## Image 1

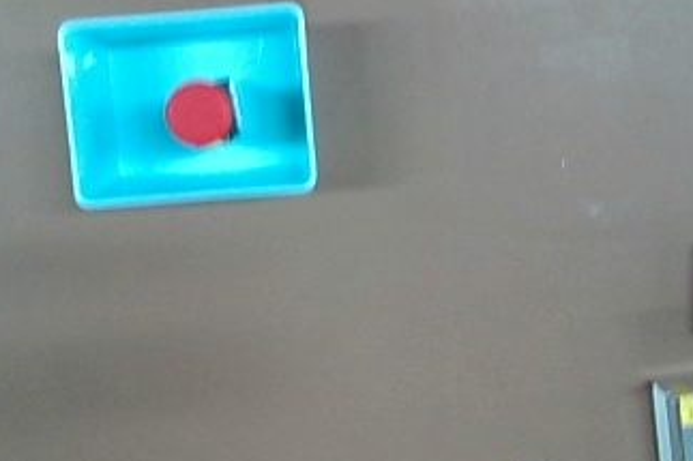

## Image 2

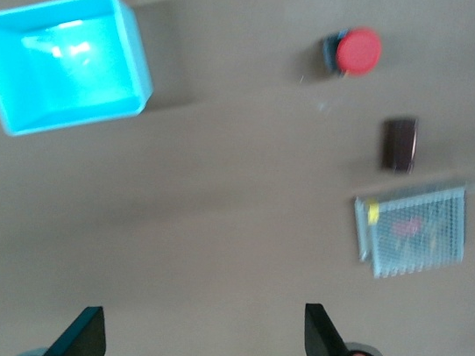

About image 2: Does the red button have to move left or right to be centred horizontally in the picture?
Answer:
left
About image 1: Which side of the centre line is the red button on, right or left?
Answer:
left
